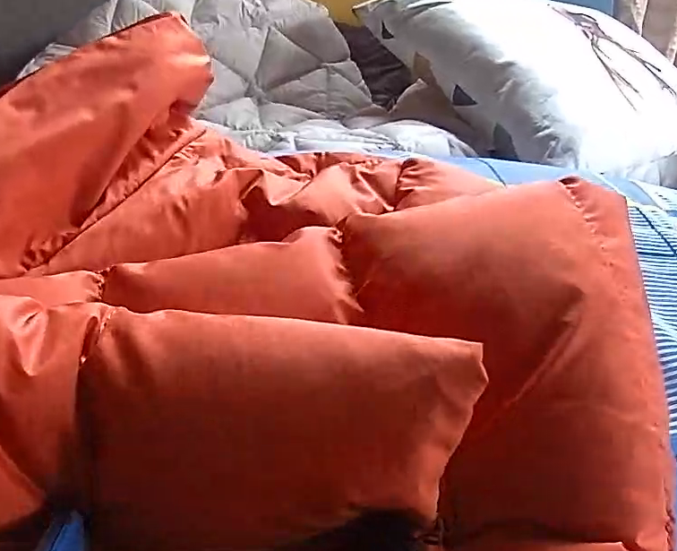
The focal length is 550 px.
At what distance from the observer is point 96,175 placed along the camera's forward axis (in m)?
0.17

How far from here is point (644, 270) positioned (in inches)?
9.90

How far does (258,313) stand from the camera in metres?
0.12

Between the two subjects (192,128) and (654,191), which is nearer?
(192,128)

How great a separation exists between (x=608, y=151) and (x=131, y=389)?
56.7 centimetres

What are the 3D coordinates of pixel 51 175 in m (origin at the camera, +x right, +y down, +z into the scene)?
(-0.089, -0.035, 0.158)

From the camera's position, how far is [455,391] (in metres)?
0.09

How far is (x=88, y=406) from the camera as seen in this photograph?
91mm

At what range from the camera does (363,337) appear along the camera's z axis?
0.10 meters

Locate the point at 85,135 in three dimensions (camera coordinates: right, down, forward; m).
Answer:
(-0.081, -0.050, 0.168)

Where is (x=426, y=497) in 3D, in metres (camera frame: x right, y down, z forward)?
(0.017, 0.039, 0.094)

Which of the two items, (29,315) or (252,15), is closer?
(29,315)

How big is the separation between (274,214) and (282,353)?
0.267 feet

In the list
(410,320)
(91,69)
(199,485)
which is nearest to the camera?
(199,485)

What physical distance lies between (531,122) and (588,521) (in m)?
0.48

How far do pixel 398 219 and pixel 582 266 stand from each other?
0.152ft

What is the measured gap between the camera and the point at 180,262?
0.13 m

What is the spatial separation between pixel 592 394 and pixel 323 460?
0.06 meters

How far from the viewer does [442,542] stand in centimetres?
10.6

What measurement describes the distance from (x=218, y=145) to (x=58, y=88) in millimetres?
64

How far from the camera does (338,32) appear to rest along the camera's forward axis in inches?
27.54

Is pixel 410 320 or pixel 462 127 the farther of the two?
pixel 462 127

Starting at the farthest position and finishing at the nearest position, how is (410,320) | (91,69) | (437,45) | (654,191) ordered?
1. (437,45)
2. (654,191)
3. (91,69)
4. (410,320)
